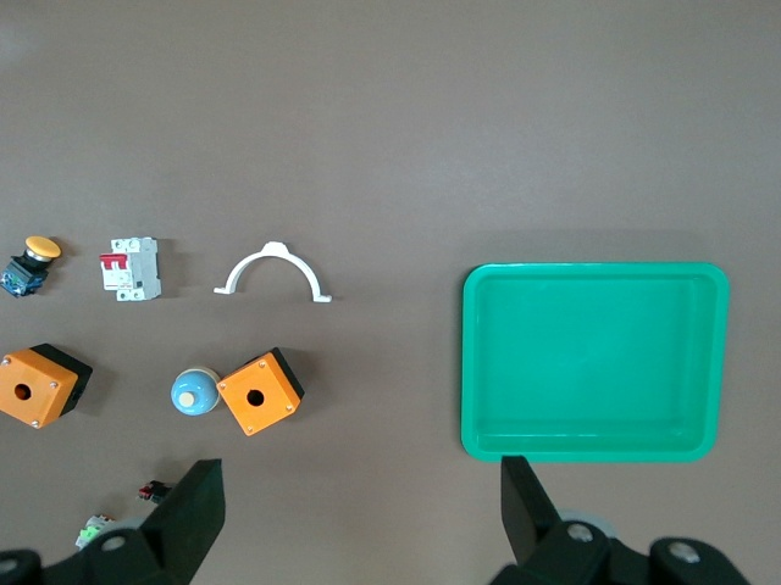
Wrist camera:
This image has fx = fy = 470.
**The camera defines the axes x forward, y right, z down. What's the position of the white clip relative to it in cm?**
(61.0, -15.3, -5.8)

